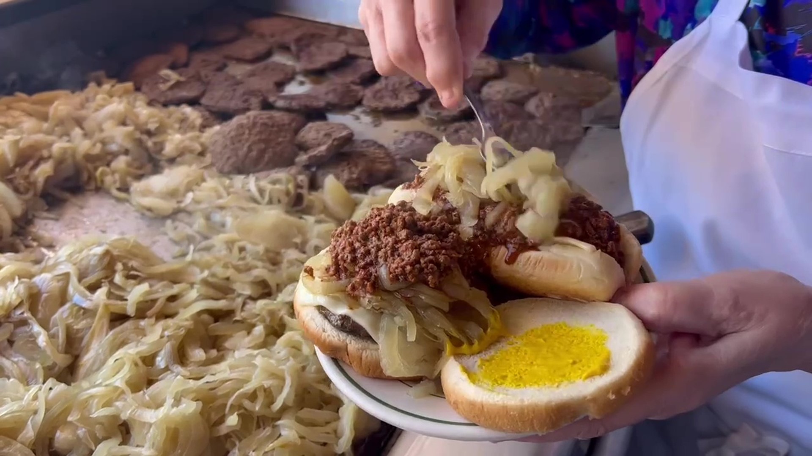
Input: I want to know how far the toasted bun half at [561, 395] is from the camera. Tell me briefly.
Output: Maybe 16.1 inches.
Input: Guess how far the hamburger bun at [562, 264] is from the lens. Tell me briefly.
Output: 17.4 inches.
Input: How much further away from here is the browned patty at [256, 142] than pixel [413, 321]? Tell me briefly.
Output: I'd say 14.1 inches.
Input: Which of the fork at [482, 123] or pixel [775, 340] is the shorter distance from the camera? Tell me briefly.
Output: Looks like pixel [775, 340].
